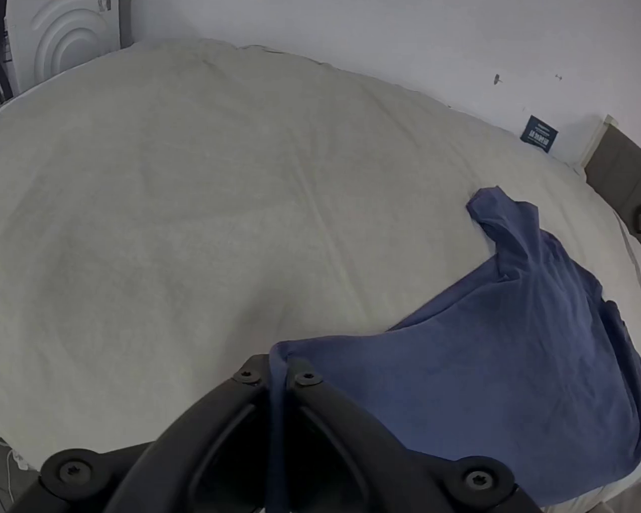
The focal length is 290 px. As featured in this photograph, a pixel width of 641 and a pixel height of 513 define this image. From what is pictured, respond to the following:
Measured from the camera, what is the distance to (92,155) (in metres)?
0.285

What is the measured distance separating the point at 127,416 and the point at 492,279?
1.264 ft

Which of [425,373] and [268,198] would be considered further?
[268,198]

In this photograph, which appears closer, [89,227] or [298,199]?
[89,227]

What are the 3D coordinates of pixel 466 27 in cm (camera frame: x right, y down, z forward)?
(56.7, -79.8, 73.3)

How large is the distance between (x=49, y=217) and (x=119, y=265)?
0.124 metres

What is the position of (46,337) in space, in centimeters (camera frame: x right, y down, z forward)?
(-21.2, 7.2, 15.0)

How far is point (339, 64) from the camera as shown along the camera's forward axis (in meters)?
0.925

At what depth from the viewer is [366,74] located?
3.081 ft

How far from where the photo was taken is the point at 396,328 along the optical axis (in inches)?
9.56

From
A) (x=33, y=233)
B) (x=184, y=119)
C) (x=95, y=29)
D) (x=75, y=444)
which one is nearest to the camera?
(x=75, y=444)

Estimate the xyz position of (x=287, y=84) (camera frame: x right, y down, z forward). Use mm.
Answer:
(-69, -400, 583)

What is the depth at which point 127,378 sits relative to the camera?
0.526 ft

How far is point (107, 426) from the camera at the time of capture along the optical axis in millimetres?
135

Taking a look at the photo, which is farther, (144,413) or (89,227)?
(89,227)

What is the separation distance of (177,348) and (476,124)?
101.1 cm

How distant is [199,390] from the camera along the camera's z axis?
0.173 m

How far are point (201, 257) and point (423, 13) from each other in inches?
43.21

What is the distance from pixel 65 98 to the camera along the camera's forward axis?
36.6 centimetres

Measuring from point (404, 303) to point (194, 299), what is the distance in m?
0.188

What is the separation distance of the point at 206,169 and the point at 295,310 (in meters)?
0.207

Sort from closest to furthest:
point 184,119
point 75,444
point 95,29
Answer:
point 75,444 → point 184,119 → point 95,29

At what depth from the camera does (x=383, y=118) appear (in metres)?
0.561
